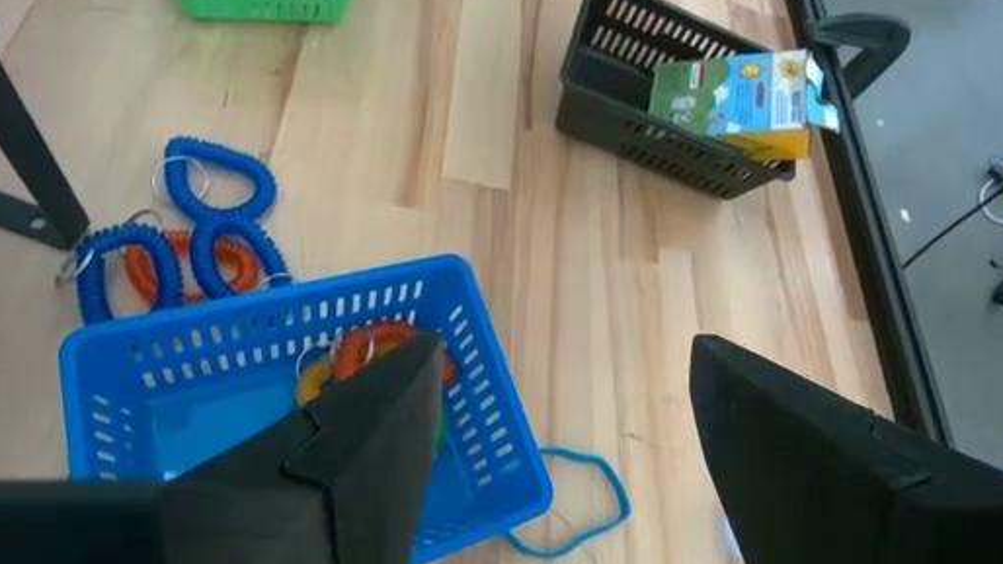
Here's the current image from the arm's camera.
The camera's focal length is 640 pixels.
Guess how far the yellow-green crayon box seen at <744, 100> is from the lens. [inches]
15.2 in.
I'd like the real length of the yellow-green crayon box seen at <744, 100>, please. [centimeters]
10.4 cm.
